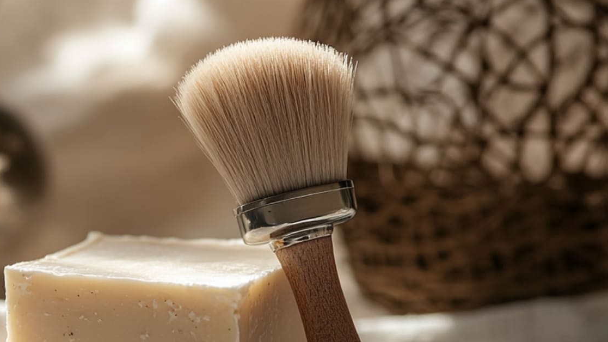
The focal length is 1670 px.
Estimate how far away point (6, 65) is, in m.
0.935
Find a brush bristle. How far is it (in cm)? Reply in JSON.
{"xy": [270, 114], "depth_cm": 49.8}
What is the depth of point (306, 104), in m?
0.499
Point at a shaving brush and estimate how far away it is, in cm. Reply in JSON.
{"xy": [298, 218], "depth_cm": 49.2}
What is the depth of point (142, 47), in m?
0.891
